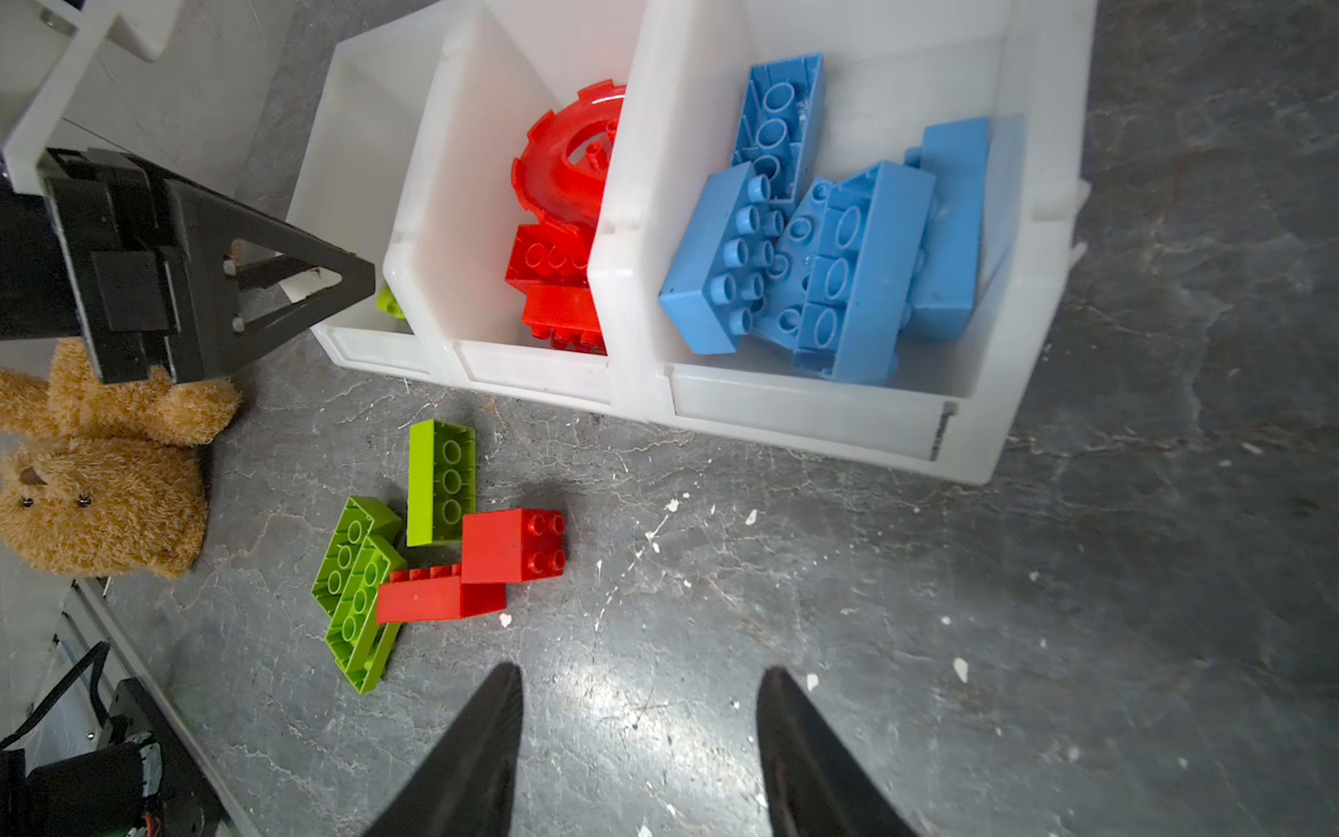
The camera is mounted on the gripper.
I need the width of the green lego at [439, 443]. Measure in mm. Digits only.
36
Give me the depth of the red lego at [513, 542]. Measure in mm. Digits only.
217
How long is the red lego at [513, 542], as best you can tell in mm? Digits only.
48
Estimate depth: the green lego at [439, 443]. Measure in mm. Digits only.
262
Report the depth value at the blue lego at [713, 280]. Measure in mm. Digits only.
159
